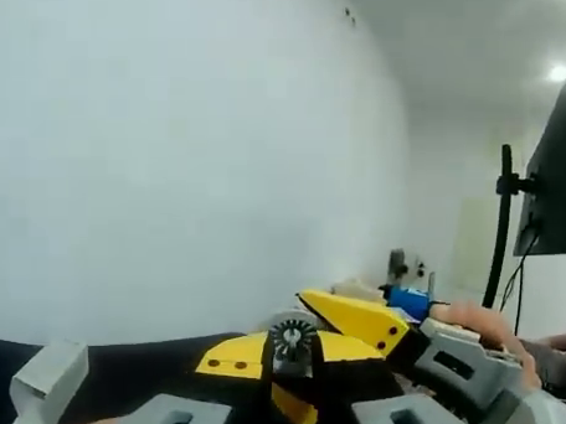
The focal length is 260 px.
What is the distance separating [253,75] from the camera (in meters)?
0.72

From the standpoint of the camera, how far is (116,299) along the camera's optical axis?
483 mm

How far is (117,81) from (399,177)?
1853 millimetres

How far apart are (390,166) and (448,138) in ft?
2.49

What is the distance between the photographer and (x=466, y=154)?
1740mm

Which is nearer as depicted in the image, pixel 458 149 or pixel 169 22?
pixel 169 22

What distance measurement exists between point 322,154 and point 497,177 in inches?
63.67

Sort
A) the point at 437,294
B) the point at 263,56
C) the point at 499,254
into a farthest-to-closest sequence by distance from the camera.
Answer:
the point at 437,294, the point at 263,56, the point at 499,254

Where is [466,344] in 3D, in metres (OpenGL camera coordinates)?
(0.084, -0.061, -0.089)

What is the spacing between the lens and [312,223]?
1.03m

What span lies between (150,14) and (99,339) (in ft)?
2.50

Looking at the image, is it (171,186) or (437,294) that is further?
(437,294)

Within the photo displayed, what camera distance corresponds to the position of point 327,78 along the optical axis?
1015 millimetres

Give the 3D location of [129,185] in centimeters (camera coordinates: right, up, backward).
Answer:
(-33.1, 5.8, -49.8)

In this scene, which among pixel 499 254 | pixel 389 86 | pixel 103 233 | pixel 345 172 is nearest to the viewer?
pixel 103 233

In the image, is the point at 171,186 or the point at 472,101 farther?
the point at 472,101

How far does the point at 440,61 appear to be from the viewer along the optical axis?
1.37 metres

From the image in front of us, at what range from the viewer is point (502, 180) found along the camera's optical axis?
55.5 cm

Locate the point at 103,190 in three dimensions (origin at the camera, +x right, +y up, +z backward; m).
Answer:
(-0.370, 0.046, -0.451)

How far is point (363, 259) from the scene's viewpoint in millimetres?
1454

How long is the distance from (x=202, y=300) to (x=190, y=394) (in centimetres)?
67.0

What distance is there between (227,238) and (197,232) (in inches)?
4.06

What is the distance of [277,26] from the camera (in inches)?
29.88
